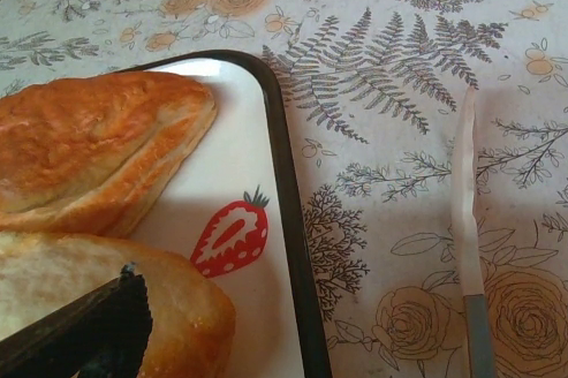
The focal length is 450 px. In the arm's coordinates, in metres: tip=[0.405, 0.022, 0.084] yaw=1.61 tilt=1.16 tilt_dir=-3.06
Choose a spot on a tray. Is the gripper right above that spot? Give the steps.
Tray: pixel (239, 168)
Spot straight below the gripper: (382, 374)
Gap right in the picture ~ -0.062 m
Gap up in the picture ~ 0.086 m
Picture right, in the arm's axes = (cos(yaw), sin(yaw)) = (cos(1.61), sin(1.61)) = (-0.039, 0.999)
Picture up, in the arm's axes = (-sin(yaw), cos(yaw)) = (-0.999, -0.039)
Move = gap right * picture right + gap up * picture up = -0.062 * (-0.039, 0.999) + 0.086 * (-0.999, -0.039) = (-0.083, -0.065) m
Target = tip + move = (0.405, 0.022) + (-0.083, -0.065) = (0.322, -0.043) m
Length of the move = sqrt((-0.083)**2 + (-0.065)**2) = 0.105 m
Lined up (within 0.02 m)? 0.105 >= 0.02, so no
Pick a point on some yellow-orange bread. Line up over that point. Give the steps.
Yellow-orange bread: pixel (82, 153)
Spot straight below the gripper: (382, 374)
Gap right in the picture ~ -0.113 m
Gap up in the picture ~ 0.073 m
Picture right, in the arm's axes = (cos(yaw), sin(yaw)) = (cos(1.61), sin(1.61)) = (-0.039, 0.999)
Picture up, in the arm's axes = (-sin(yaw), cos(yaw)) = (-0.999, -0.039)
Move = gap right * picture right + gap up * picture up = -0.113 * (-0.039, 0.999) + 0.073 * (-0.999, -0.039) = (-0.069, -0.116) m
Target = tip + move = (0.405, 0.022) + (-0.069, -0.116) = (0.336, -0.094) m
Length of the move = sqrt((-0.069)**2 + (-0.116)**2) = 0.135 m
Lined up already (within 0.02 m)? 0.135 >= 0.02, so no
